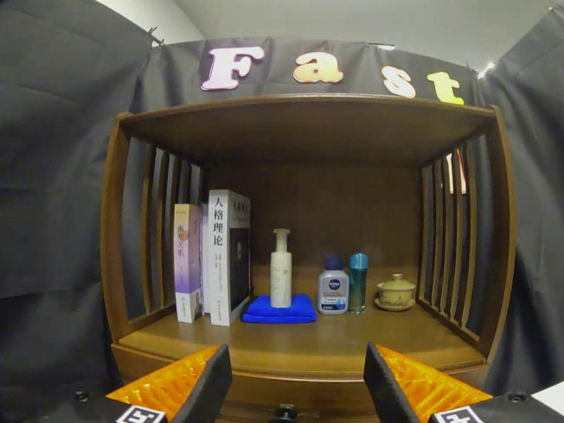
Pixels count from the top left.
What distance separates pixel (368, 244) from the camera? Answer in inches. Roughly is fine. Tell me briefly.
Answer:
Pixel (368, 244) has a depth from the camera of 24 in.
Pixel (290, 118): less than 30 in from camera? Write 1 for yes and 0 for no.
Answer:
1
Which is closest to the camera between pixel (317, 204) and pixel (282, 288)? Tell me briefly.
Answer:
Measured from the camera, the closer of pixel (317, 204) and pixel (282, 288) is pixel (282, 288).
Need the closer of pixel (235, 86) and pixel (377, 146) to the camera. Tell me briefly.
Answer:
Looking at pixel (235, 86) and pixel (377, 146), what sits nearer the lens is pixel (377, 146).
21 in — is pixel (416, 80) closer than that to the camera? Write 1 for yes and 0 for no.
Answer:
0
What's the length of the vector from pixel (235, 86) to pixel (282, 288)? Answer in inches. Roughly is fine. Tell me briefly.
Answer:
The distance of pixel (235, 86) from pixel (282, 288) is about 45 in.
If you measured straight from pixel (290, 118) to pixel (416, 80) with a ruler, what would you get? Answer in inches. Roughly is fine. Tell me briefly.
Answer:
distance from pixel (290, 118) to pixel (416, 80) is roughly 51 in
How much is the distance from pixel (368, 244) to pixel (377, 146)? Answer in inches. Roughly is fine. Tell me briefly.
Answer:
Straight-line distance, pixel (368, 244) to pixel (377, 146): 10 in.
